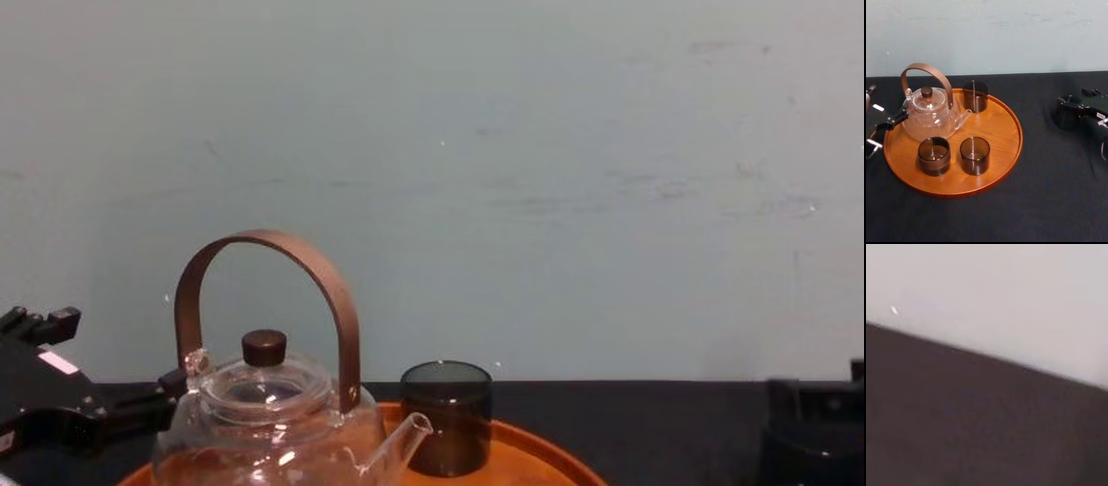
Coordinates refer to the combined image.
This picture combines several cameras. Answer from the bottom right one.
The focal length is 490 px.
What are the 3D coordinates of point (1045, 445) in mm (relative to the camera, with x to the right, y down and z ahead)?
(38, 54, 330)

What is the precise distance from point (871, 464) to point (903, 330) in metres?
0.16

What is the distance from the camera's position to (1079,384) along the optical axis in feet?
1.24

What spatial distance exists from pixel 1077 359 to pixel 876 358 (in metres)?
0.16

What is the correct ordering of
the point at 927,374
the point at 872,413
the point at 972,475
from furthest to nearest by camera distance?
the point at 927,374 → the point at 872,413 → the point at 972,475

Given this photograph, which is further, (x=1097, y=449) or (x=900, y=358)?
(x=900, y=358)

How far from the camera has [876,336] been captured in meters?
0.43

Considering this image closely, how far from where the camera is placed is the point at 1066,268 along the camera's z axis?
0.35m

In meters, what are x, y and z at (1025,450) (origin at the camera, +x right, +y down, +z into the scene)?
(0.024, 0.056, 0.326)

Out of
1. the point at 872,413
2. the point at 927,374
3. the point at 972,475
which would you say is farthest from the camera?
the point at 927,374

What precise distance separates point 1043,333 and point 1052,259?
6.1cm

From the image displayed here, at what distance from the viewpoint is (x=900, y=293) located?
42.2cm

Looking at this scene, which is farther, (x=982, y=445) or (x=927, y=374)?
(x=927, y=374)

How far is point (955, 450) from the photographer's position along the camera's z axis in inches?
12.79

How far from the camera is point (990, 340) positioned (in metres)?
0.41

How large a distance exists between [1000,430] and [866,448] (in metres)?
0.09

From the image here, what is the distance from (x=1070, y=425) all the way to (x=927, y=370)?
12.0cm

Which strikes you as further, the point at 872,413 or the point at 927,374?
the point at 927,374

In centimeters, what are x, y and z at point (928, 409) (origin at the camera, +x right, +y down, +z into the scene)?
(-4.3, 3.2, 35.5)

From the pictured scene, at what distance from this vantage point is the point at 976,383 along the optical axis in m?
0.38

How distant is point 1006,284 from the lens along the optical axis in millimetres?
375

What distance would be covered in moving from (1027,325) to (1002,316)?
21 millimetres

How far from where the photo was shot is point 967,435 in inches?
13.21
